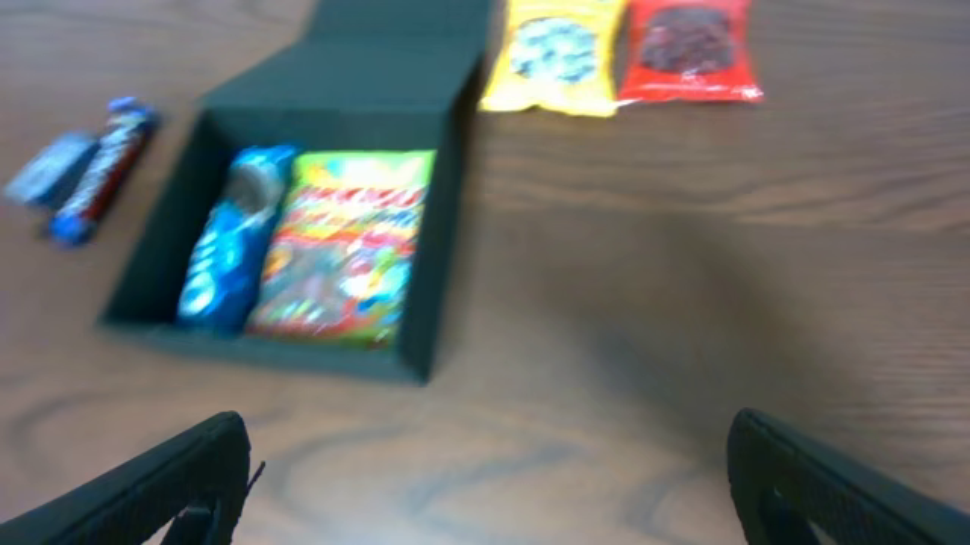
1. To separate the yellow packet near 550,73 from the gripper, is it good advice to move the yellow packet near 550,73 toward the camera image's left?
no
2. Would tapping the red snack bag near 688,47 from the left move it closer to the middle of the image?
no
